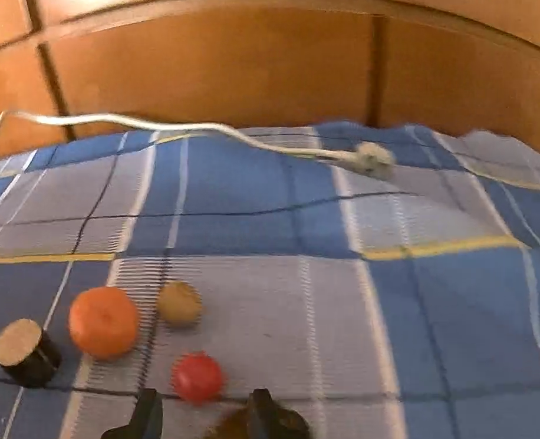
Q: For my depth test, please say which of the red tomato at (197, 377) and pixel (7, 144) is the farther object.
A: It's pixel (7, 144).
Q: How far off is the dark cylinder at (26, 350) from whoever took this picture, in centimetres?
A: 15.0 cm from the camera.
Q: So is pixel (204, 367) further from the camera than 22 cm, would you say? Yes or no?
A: No
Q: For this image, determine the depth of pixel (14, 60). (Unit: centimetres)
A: Pixel (14, 60) sits about 34.5 cm away.
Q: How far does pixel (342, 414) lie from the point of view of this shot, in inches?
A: The depth is 6.2 in.
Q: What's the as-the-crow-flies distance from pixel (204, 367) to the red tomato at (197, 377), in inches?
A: About 0.2 in.
